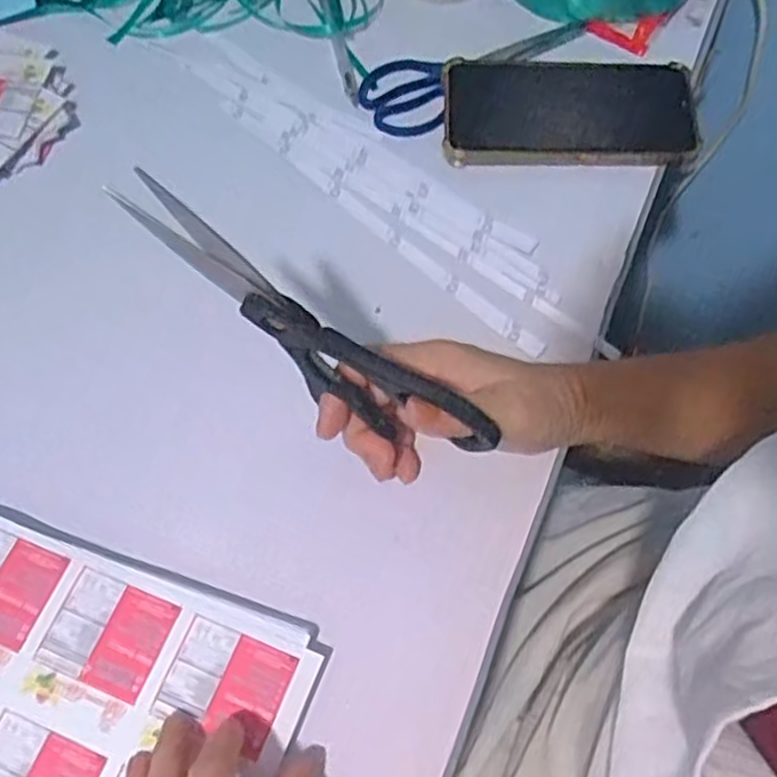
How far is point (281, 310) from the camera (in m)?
0.342
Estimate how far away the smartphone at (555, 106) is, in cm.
51.6
